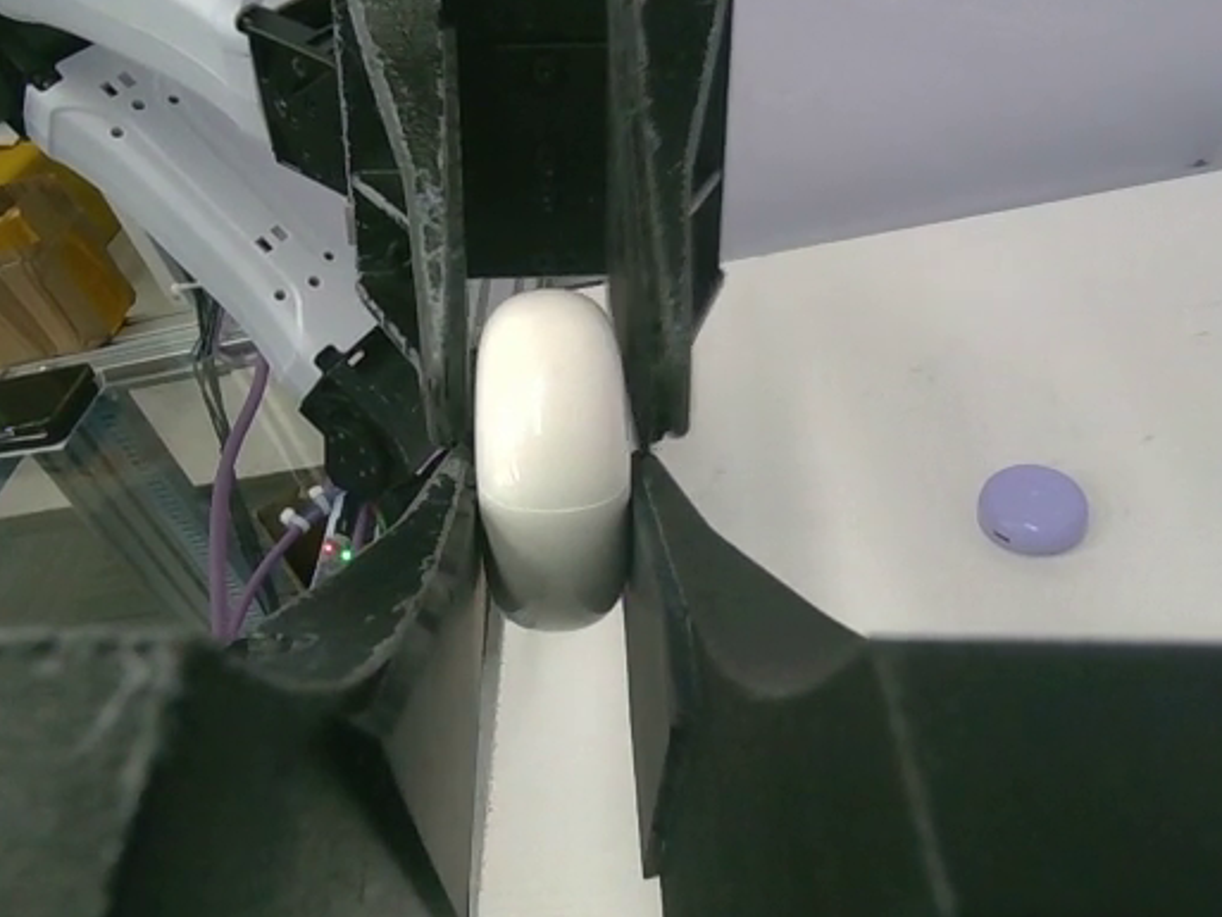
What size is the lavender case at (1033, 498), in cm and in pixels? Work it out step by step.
Actual size ≈ 4.6 cm
Edges: (1033, 465), (1033, 556)
Size in the image = 556 - 465 = 91 px
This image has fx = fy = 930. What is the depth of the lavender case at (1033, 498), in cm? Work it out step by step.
Depth = focal length * actual size / size in the image = 930 * 4.6 / 91 = 47.0 cm
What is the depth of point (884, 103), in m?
0.71
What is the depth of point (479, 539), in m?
0.12
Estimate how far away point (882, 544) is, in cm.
47.4
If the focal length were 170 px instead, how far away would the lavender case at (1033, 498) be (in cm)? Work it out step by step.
Depth = focal length * actual size / size in the image = 170 * 4.6 / 91 = 8.6 cm
